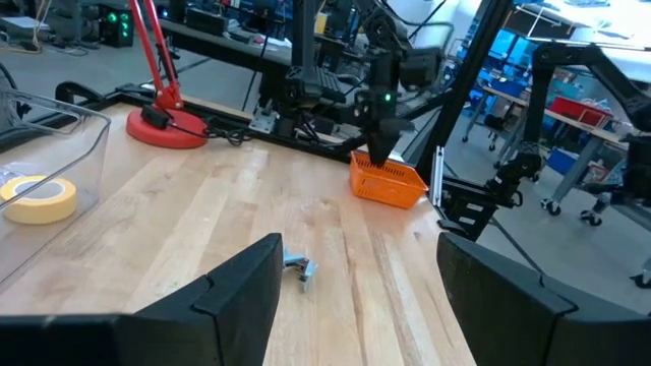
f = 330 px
Depth-wise, along the approach, the yellow roll at (48,203) lies in front of the fingers by 226 millimeters.
Measured sideways from the fingers, the position of the yellow roll at (48,203) is 313 millimeters left.
